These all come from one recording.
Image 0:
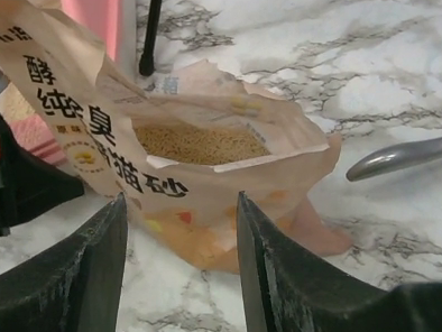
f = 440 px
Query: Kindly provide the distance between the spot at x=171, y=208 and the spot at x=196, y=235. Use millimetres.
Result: ~44 mm
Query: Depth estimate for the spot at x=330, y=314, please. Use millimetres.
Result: It's 47 mm away.
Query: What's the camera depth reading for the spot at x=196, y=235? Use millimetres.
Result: I'd say 321 mm.
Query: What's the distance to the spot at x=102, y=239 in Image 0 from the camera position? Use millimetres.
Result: 109 mm.
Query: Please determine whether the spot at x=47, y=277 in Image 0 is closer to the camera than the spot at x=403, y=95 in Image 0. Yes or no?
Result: Yes
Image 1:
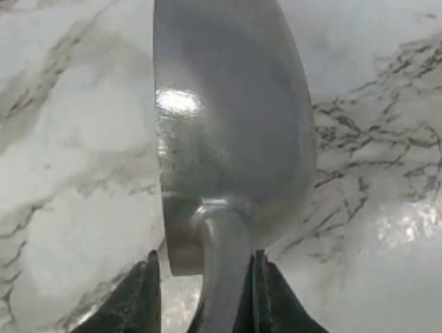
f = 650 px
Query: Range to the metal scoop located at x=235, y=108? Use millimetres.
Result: That's 155 mm.
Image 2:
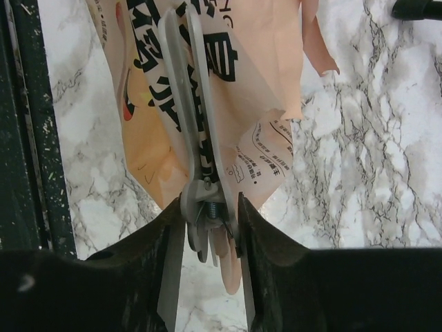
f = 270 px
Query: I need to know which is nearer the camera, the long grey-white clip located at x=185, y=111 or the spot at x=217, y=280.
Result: The long grey-white clip located at x=185, y=111 is nearer.
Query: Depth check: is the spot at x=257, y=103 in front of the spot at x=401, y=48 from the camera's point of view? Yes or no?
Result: Yes
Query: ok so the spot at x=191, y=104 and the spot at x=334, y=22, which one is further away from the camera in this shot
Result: That's the spot at x=334, y=22.
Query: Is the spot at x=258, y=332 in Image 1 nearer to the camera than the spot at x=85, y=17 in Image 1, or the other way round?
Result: It's the spot at x=258, y=332 in Image 1.
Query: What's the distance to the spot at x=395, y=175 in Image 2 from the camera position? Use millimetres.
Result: I'd estimate 269 mm.
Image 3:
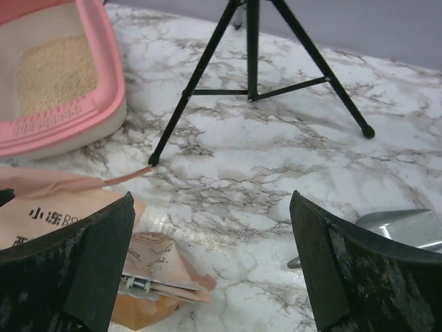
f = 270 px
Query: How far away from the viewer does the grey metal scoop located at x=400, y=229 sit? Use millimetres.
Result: 418 mm, roughly.
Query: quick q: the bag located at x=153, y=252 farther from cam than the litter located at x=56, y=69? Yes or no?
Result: No
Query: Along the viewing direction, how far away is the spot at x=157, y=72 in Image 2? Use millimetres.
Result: Looks like 108 mm.
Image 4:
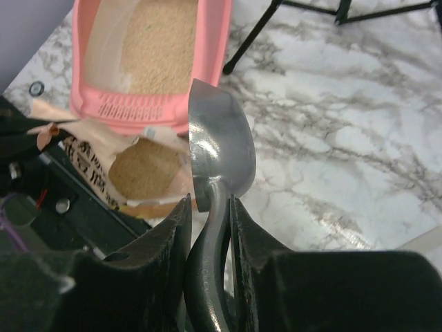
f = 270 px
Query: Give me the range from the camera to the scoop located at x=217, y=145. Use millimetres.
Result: Roughly 156 mm from the viewpoint.
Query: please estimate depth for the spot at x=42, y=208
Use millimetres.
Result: 549 mm from the camera.
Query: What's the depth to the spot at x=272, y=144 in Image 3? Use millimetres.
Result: Approximately 503 mm.
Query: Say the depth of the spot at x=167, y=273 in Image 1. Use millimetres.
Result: 264 mm.
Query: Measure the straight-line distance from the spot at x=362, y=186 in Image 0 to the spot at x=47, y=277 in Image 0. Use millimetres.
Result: approx 349 mm
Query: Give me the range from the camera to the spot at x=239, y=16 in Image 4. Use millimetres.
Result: Maybe 564 mm.
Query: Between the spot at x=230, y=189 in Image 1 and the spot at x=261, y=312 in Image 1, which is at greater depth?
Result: The spot at x=230, y=189 in Image 1, I'd say.
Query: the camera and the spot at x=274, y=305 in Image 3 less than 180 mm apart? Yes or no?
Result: No
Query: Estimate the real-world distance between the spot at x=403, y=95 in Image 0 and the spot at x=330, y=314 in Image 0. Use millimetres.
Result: About 403 mm apart.
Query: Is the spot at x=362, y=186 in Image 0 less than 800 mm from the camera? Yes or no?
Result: Yes
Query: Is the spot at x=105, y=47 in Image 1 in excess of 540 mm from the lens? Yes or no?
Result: No
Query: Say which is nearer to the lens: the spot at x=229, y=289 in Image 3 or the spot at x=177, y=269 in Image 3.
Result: The spot at x=177, y=269 in Image 3 is closer to the camera.
